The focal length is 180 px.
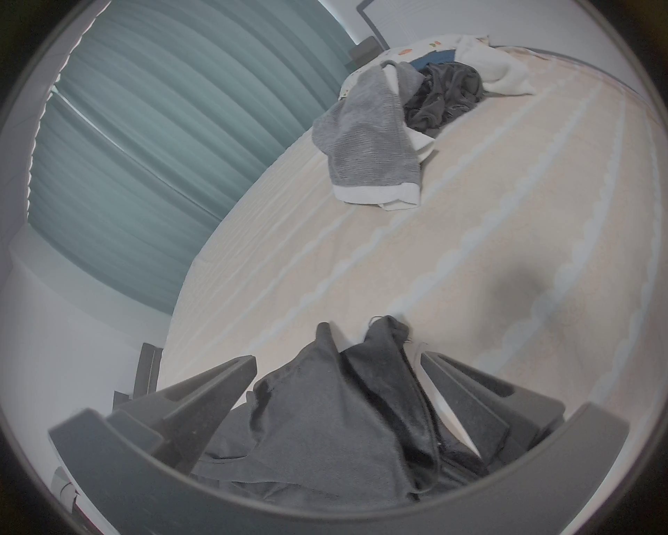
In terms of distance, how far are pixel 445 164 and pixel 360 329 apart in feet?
0.708

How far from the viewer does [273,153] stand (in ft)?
3.690

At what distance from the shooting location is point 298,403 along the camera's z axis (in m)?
0.147

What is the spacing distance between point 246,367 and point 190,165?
154.5cm

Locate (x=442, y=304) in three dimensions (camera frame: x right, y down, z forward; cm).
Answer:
(8.3, 2.9, 12.4)

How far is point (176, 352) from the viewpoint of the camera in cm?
51.0

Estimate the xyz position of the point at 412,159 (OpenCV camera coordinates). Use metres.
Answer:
(0.091, -0.124, 0.180)

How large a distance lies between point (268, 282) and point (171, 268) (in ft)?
6.226

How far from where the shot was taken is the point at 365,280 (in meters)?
0.178

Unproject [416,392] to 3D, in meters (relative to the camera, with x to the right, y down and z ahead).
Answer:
(0.055, 0.084, 0.099)

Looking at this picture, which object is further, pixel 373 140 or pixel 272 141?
pixel 272 141

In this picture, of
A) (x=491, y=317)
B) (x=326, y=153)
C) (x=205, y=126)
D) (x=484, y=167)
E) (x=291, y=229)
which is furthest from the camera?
(x=205, y=126)

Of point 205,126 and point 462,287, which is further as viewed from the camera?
point 205,126

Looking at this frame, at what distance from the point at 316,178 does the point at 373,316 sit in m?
0.337

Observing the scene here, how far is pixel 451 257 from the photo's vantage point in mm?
135

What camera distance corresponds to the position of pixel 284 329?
21.5 centimetres

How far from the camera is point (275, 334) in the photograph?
0.725 feet

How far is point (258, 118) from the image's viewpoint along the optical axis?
0.942 meters

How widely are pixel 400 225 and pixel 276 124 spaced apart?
4.321 feet

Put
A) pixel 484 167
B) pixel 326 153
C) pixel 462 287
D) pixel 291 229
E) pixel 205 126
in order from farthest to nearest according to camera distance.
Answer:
pixel 205 126
pixel 291 229
pixel 326 153
pixel 484 167
pixel 462 287

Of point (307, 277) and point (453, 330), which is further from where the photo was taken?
point (307, 277)

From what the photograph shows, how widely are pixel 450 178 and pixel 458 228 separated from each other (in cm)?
7.4

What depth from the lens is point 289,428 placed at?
13.7 cm
